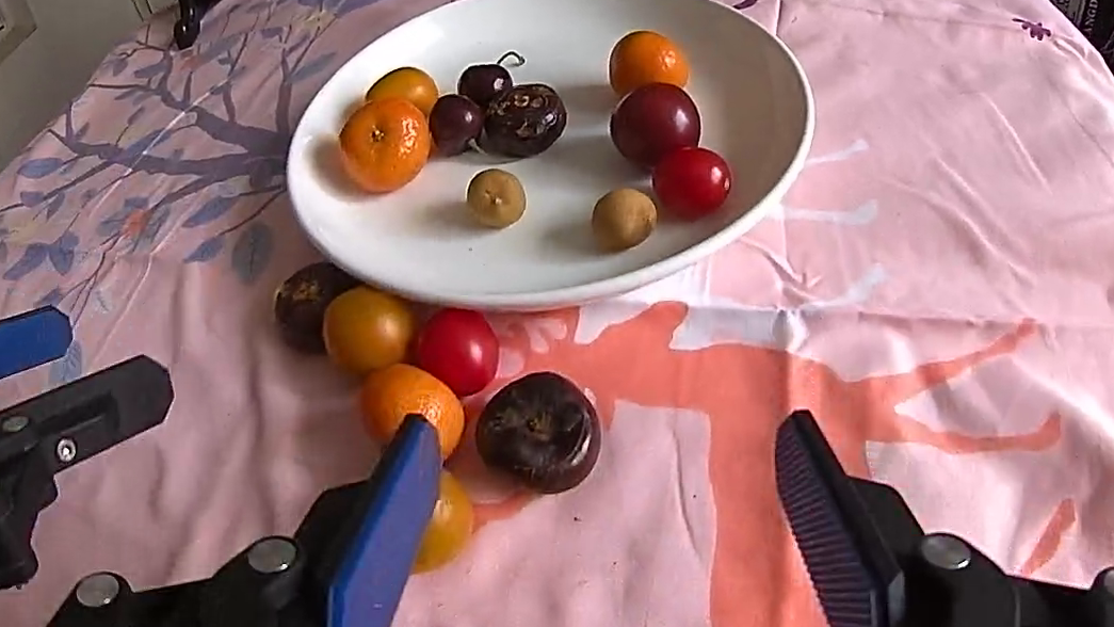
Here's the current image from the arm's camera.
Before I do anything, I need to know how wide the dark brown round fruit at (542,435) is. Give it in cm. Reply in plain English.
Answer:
Around 4.0 cm, I'd say.
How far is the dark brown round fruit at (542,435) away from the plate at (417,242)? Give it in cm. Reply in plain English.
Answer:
Approximately 12.0 cm.
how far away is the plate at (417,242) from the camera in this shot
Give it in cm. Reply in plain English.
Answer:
Maybe 28.2 cm.
